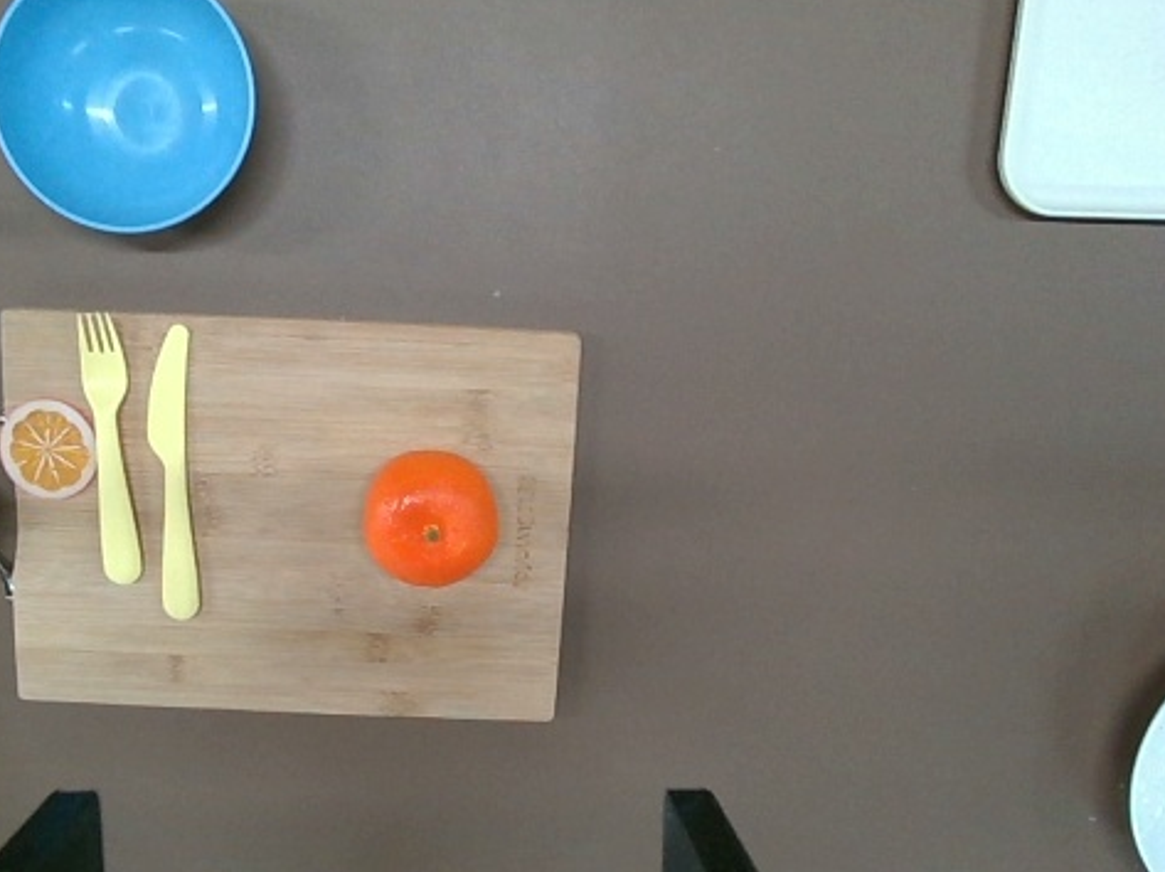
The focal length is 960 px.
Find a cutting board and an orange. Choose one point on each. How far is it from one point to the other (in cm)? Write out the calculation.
Cutting board: pixel (299, 405), depth: about 54.7 cm
Orange: pixel (429, 516), depth: about 49.9 cm
Difference in the image plane: about 9.7 cm
Depth difference = 54.7 - 49.9 = 4.8 cm
Total distance = sqrt(difference in the image plane^2 + depth difference^2) = sqrt(9.7^2 + 4.8^2) = 10.8 cm
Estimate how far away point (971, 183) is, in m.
0.540
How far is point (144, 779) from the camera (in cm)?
60.6
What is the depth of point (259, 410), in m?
0.548
